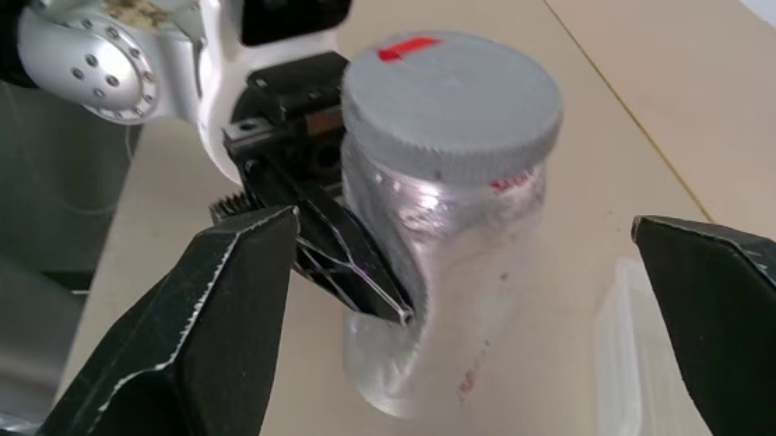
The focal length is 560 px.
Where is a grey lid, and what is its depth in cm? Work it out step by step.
Location: (457, 111)
Endpoints: (343, 108), (561, 108)
Span in the image = 561 − 343 = 218 px
True span ≈ 4.6 cm
Depth = focal length × true span / span in the image = 560 × 4.6 / 218 = 11.8 cm
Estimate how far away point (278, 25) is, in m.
0.179
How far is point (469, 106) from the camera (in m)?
0.116
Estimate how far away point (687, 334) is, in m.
0.087
